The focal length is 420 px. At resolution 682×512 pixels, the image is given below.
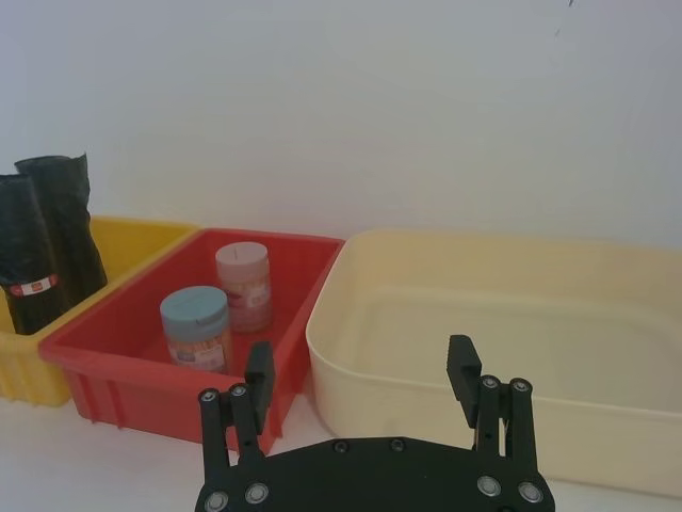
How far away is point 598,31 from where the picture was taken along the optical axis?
38.1cm

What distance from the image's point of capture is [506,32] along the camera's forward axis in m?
0.397

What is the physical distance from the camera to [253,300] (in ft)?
1.302

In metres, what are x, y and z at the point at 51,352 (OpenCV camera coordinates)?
(-0.202, 0.067, 0.287)

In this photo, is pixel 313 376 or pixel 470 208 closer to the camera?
pixel 313 376

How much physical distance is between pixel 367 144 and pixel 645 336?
35.2 cm

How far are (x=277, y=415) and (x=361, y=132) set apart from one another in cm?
31.8

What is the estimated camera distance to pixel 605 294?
0.456 m

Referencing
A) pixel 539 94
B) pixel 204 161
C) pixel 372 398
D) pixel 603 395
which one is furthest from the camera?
pixel 204 161

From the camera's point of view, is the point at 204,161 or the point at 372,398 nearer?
the point at 372,398

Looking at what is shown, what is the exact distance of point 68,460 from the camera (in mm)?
290

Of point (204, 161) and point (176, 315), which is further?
point (204, 161)

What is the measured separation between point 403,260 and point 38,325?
35.4 cm

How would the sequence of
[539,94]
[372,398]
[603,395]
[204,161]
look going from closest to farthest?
[372,398]
[603,395]
[539,94]
[204,161]

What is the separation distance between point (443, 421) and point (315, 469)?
6.81 inches

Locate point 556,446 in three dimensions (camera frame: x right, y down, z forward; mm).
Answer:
(131, 117, 255)

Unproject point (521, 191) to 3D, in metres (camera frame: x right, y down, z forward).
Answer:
(0.200, -0.072, 0.466)

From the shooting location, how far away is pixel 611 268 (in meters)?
0.449

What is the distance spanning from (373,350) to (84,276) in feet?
0.994

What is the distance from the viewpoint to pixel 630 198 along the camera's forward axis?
0.444 metres

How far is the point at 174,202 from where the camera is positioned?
566 millimetres

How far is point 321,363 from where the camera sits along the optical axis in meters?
0.267

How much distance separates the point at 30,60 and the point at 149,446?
50.4 centimetres
